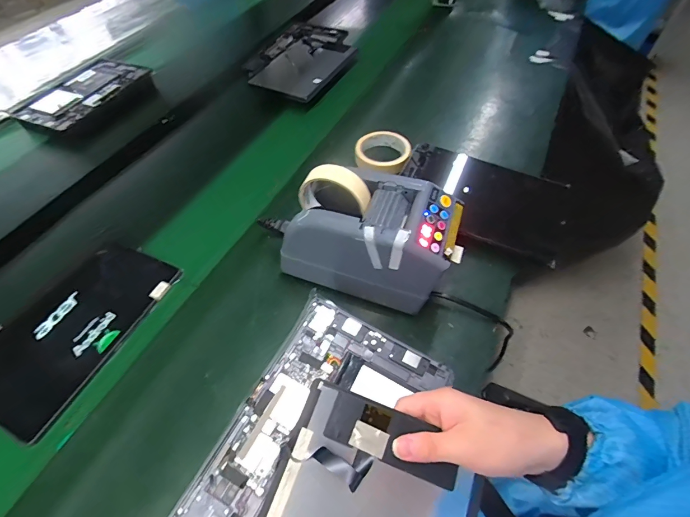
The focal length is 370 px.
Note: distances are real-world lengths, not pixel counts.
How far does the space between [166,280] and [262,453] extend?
29.6cm

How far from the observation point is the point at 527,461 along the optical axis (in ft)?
0.961

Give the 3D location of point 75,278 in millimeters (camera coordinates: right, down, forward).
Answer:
(-387, 29, 527)

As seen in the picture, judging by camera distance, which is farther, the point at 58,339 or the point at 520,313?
the point at 520,313

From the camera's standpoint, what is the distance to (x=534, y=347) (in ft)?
3.894

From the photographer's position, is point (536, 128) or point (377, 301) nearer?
point (377, 301)

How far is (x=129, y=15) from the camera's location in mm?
1085

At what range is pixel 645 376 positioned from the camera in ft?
3.663

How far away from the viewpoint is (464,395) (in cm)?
32.3

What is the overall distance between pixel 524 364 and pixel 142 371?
3.596ft

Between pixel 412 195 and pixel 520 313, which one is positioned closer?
pixel 412 195

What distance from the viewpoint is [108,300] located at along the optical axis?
50.1cm

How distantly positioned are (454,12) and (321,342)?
1.080 m

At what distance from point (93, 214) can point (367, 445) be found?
22.76 inches

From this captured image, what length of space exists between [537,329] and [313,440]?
1135mm

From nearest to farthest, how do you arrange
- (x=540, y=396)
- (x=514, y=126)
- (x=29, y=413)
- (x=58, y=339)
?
(x=29, y=413), (x=58, y=339), (x=514, y=126), (x=540, y=396)

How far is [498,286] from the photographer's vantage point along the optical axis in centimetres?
54.8

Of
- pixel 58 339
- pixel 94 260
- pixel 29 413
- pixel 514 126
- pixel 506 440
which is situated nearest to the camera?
pixel 506 440

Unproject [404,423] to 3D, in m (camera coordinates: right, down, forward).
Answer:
(0.051, 0.143, 0.316)

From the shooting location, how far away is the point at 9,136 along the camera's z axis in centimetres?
75.5

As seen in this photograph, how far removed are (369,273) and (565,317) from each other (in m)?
1.085

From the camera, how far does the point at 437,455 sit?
296mm

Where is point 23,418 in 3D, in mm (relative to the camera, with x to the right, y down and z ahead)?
(-364, 182, 415)
